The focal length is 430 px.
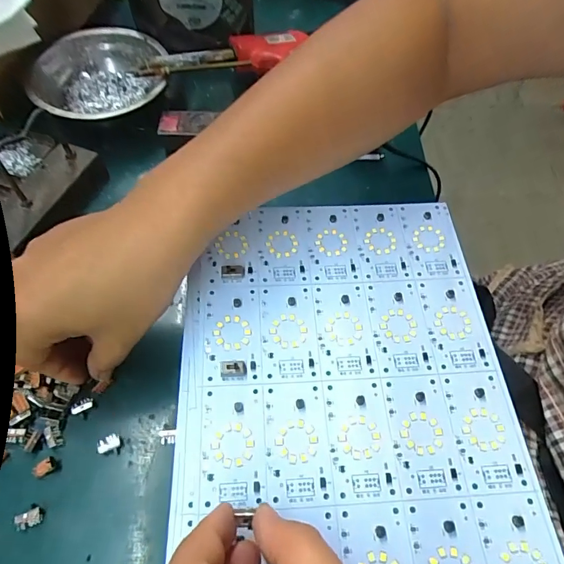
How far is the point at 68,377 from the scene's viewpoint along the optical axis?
0.880 ft

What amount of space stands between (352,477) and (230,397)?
2.85 inches

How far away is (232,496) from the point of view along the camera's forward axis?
0.205 metres

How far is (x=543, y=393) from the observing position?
0.832ft

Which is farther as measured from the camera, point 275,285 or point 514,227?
point 514,227

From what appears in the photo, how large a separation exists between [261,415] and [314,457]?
0.111ft

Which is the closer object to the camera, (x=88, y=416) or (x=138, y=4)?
(x=88, y=416)

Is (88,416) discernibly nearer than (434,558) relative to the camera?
No

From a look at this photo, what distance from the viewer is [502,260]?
4.942 ft

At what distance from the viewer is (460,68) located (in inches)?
10.16

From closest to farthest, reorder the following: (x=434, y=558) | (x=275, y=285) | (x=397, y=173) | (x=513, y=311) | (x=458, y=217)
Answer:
(x=434, y=558) < (x=275, y=285) < (x=513, y=311) < (x=397, y=173) < (x=458, y=217)

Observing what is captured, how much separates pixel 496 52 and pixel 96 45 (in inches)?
14.37

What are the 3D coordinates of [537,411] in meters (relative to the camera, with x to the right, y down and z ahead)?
(0.166, 0.084, 0.281)

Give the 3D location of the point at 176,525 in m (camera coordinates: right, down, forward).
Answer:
(-0.050, 0.117, 0.208)

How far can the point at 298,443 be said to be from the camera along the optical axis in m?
0.218

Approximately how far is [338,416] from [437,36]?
220 millimetres

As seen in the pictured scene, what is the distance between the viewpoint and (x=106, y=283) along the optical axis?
0.721 feet

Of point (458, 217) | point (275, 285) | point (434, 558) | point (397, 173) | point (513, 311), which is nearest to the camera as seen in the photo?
point (434, 558)

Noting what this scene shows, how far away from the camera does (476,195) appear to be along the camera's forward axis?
4.544ft

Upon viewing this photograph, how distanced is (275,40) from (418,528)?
0.422 m

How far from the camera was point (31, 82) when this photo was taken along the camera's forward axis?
387mm

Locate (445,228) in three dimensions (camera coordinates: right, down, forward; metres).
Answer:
(0.108, -0.036, 0.286)

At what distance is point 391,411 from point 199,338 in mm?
111
